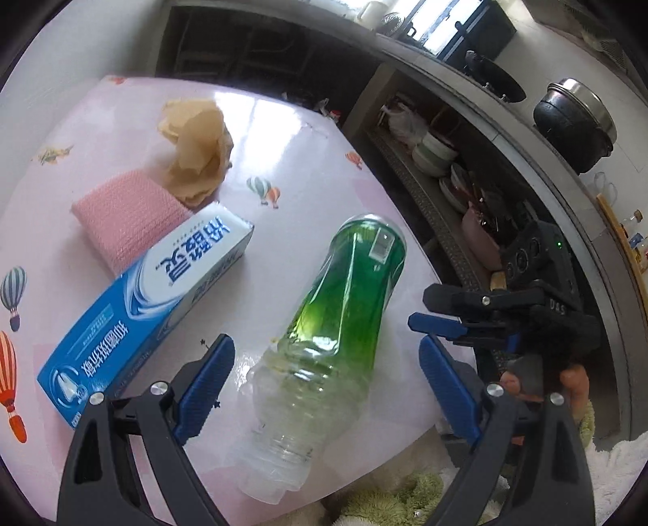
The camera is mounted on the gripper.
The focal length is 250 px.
1. Would you say the surface at (241, 382) is behind the surface at (499, 266), depth-wise, from the camera's view? (Y/N)
N
2. Tell me the distance from the camera to the surface at (521, 255). Give it in m. Answer in a sentence.
The range from the camera to the surface at (521, 255) is 0.190 m.
3. What is the depth value of the surface at (435, 451) (m)? Answer in a sentence.
Seen from the camera, the surface at (435, 451) lies at a depth of 0.190 m.
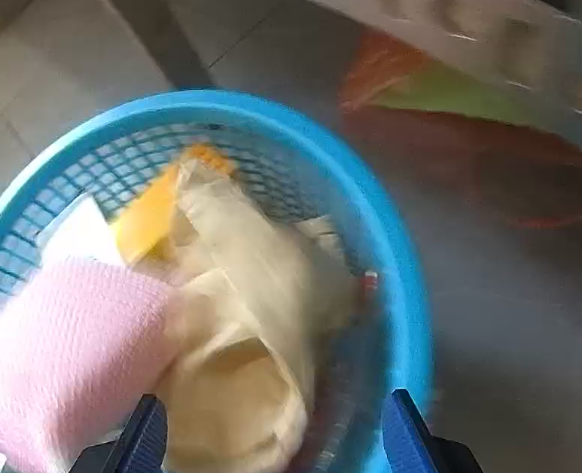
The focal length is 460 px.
4. Would you say the surface at (254, 29) is behind the surface at (524, 247), depth-wise, from the camera's view? (Y/N)
Y
5. Tell me the distance from the camera to the surface at (534, 336). Give it in m. Answer in a sentence.
The range from the camera to the surface at (534, 336) is 0.348 m.
6. What is the depth value of the surface at (69, 41) (m)? Answer in a sentence.
Seen from the camera, the surface at (69, 41) lies at a depth of 0.667 m.
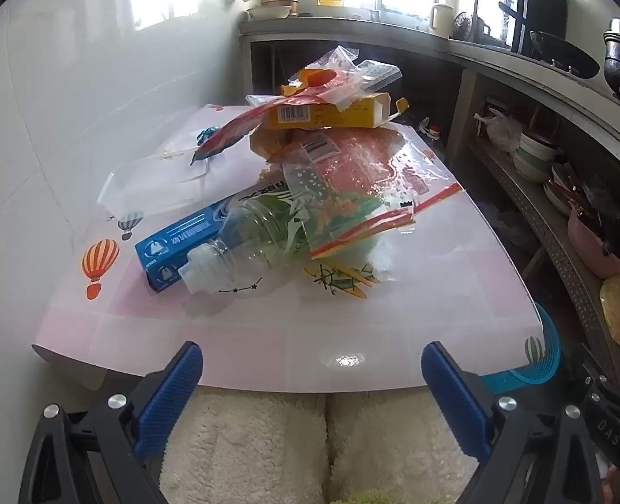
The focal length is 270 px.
7. Would you say the surface at (353, 97) is behind the surface at (310, 43), depth-wise, from the camera's view? (Y/N)
N
8. Tell me the distance from the camera to the surface at (489, 191). Give it in m. Answer in a sentence.
The range from the camera to the surface at (489, 191) is 1.140 m.
9. What is the depth value of the surface at (403, 297) (m)? Answer in a sentence.
Seen from the camera, the surface at (403, 297) lies at a depth of 0.239 m.
